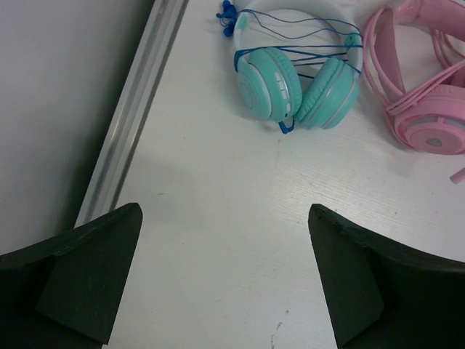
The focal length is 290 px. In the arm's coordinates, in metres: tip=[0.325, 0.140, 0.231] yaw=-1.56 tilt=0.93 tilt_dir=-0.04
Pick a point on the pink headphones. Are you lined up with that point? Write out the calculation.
Pink headphones: at (425, 118)
Spot straight below the gripper: (219, 198)
Error right in the image ≈ 0.236 m
Error up in the image ≈ 0.093 m
Image right, in the arm's axes = (cos(yaw), sin(yaw)) = (cos(-1.56), sin(-1.56)) = (0.011, -1.000)
Image up, in the arm's axes = (-sin(yaw), cos(yaw)) = (1.000, 0.011)
Move = error right × image right + error up × image up = 0.236 × (0.011, -1.000) + 0.093 × (1.000, 0.011) = (0.096, -0.235) m
Goal = tip + move = (0.325, 0.140) + (0.096, -0.235) = (0.421, -0.095) m
Length of the move = √(0.096² + (-0.235)²) = 0.254 m
Lined up (within 0.02 m)? 0.254 ≥ 0.02, so no
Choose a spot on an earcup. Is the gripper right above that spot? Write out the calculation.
Earcup: at (283, 62)
Spot straight below the gripper: (219, 198)
Error right in the image ≈ 0.071 m
Error up in the image ≈ 0.152 m
Image right, in the arm's axes = (cos(yaw), sin(yaw)) = (cos(-1.56), sin(-1.56)) = (0.011, -1.000)
Image up, in the arm's axes = (-sin(yaw), cos(yaw)) = (1.000, 0.011)
Move = error right × image right + error up × image up = 0.071 × (0.011, -1.000) + 0.152 × (1.000, 0.011) = (0.153, -0.069) m
Goal = tip + move = (0.325, 0.140) + (0.153, -0.069) = (0.478, 0.071) m
Length of the move = √(0.153² + (-0.069)²) = 0.168 m
Lined up (within 0.02 m)? 0.168 ≥ 0.02, so no
